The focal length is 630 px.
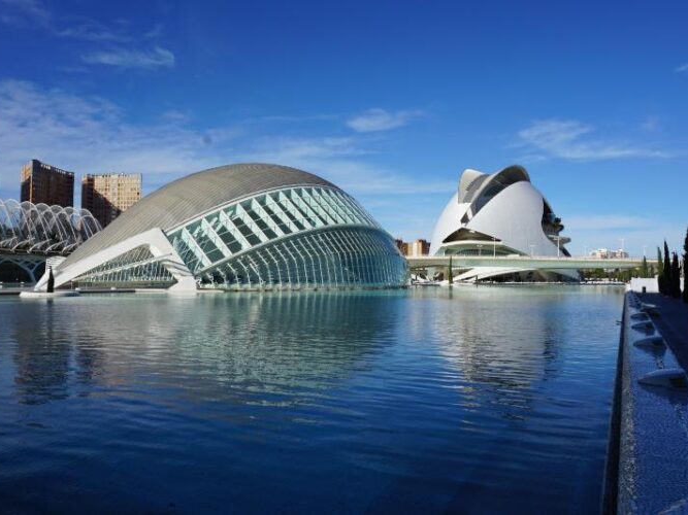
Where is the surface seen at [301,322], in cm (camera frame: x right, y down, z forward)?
(-144, 223, 2149)

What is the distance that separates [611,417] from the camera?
8002 mm

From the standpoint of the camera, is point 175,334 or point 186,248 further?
point 186,248

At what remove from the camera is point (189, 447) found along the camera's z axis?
665cm

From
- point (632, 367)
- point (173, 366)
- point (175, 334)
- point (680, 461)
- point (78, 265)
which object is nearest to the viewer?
point (680, 461)

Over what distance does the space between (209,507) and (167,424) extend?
2724 millimetres

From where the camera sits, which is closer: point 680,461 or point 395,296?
point 680,461

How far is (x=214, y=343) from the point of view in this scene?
606 inches

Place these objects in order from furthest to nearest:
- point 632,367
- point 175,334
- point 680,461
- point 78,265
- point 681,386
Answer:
point 78,265, point 175,334, point 632,367, point 681,386, point 680,461

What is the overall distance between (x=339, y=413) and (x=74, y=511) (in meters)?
3.78

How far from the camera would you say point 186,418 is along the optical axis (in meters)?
7.85

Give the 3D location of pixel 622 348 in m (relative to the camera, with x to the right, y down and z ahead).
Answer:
(6.06, 1.99, 13.77)

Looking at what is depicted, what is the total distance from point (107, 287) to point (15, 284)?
23.3 meters

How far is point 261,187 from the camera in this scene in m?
51.3

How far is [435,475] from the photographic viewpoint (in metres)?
5.81

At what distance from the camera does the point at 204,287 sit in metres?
46.5

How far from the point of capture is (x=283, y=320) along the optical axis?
22.3m

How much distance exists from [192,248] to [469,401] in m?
39.4

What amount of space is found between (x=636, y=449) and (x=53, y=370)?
9.78 metres

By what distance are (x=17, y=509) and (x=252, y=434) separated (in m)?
2.66

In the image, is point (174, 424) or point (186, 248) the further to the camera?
point (186, 248)

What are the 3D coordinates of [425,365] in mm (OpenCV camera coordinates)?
(1564, 2071, 12137)

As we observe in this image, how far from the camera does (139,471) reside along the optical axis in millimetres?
5908
